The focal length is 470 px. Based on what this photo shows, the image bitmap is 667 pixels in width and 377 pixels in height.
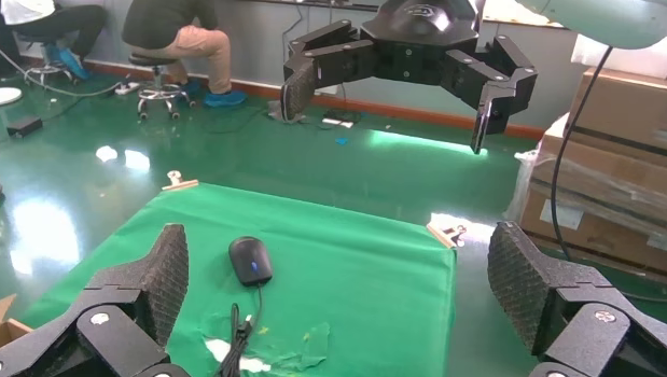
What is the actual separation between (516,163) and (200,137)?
73.47 inches

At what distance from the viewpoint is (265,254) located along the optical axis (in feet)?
2.47

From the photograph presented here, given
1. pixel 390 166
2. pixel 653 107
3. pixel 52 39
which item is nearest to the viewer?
pixel 653 107

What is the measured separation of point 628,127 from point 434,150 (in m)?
1.22

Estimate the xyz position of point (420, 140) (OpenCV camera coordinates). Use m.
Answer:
(0.537, -0.295, 2.958)

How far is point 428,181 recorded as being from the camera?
8.336 feet

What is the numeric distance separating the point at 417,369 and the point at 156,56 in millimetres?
2851

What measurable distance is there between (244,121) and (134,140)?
2.285 ft

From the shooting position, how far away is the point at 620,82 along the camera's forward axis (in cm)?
168.0

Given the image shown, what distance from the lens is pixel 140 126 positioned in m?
2.90

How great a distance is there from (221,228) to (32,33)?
3.29 metres

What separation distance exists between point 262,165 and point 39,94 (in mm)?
1901

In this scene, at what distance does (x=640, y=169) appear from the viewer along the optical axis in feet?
5.70

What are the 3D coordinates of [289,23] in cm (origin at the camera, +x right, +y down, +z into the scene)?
(-29.4, -108.4, 312.2)

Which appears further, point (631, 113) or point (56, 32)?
point (56, 32)

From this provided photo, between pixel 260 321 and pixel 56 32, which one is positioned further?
pixel 56 32

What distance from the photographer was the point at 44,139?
8.776 ft

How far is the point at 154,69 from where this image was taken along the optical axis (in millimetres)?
3206

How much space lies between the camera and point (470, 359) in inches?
62.48

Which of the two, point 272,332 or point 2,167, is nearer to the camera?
point 272,332

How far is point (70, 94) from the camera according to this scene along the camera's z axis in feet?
10.61

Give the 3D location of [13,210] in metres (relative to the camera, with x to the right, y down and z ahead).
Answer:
(-1.475, 0.100, 2.073)

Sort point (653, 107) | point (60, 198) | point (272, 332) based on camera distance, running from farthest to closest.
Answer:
point (60, 198) → point (653, 107) → point (272, 332)
